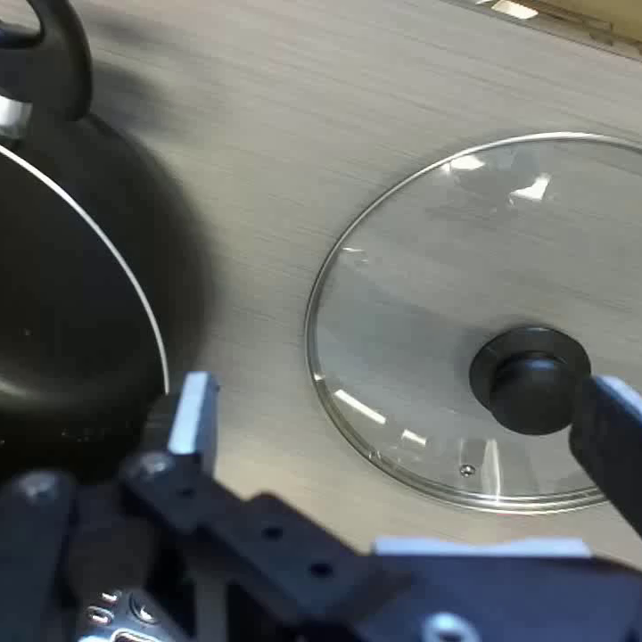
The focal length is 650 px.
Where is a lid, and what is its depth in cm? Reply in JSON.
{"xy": [559, 259], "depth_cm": 34.6}
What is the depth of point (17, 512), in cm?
10.2
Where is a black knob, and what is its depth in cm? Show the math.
Position in the image: (531, 362)
Opposite edges: (506, 428), (546, 328)
Size in the image = √((546 − 506)² + (428 − 328)²) = 108 px
True size ≈ 5.5 cm
Distance from the camera = focal length × true size / size in the image = 650 × 5.5 / 108 = 33.1 cm
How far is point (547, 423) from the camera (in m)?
0.332
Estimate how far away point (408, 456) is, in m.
0.434
